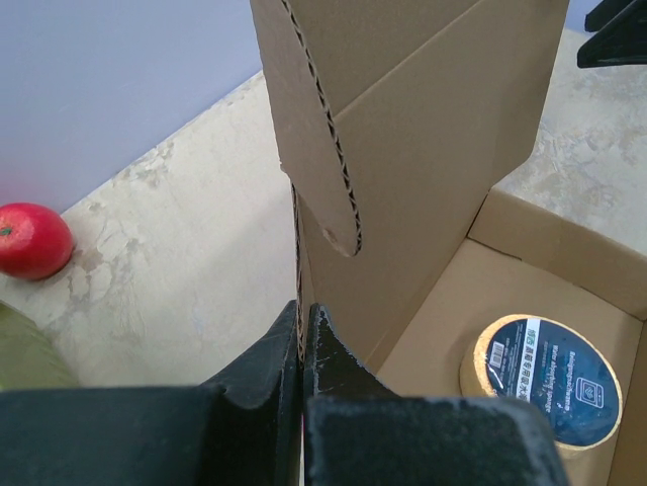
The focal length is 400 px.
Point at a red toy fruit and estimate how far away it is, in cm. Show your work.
Position in the image: (36, 243)
Edges: (36, 205), (36, 278)
Span in the image = 278 − 205 = 73 px
Real span ≈ 7.5 cm
Distance = focal length × real span ÷ span in the image = 400 × 7.5 ÷ 73 = 41.1 cm
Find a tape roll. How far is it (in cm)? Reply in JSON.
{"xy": [531, 358], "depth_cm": 29.7}
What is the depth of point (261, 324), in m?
0.383
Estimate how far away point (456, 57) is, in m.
0.196
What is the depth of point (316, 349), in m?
0.097
